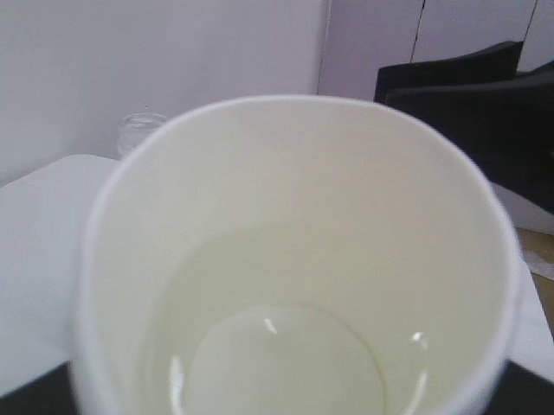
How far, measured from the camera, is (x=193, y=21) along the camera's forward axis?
823 millimetres

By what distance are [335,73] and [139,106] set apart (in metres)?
1.43

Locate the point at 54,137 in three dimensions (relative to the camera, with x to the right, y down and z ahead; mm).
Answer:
(-300, -76, 580)

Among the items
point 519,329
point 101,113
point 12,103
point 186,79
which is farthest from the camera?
point 186,79

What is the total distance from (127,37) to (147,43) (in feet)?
0.17

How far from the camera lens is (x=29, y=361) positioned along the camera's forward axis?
29.4cm

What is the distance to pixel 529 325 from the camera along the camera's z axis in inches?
14.49

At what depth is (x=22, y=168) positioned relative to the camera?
21.38 inches

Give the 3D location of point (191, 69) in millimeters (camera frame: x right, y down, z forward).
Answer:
(-172, -251, 863)

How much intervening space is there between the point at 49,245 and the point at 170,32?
487mm

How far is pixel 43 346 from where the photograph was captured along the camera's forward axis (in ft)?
1.01

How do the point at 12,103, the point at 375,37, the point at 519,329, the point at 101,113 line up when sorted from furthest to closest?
the point at 375,37 → the point at 101,113 → the point at 12,103 → the point at 519,329

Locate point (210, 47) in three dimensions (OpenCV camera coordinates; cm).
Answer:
(-14.2, -31.1, 91.2)

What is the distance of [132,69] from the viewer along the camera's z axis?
696mm

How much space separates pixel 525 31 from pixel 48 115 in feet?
5.61

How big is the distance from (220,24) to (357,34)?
1.13 meters

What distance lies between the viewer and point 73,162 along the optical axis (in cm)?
57.4

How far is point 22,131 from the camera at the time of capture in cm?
52.8

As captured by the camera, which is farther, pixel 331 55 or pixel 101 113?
pixel 331 55

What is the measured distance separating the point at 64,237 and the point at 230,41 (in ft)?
2.29

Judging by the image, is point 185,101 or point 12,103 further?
point 185,101

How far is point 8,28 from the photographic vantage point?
1.563 ft

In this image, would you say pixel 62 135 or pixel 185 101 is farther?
pixel 185 101
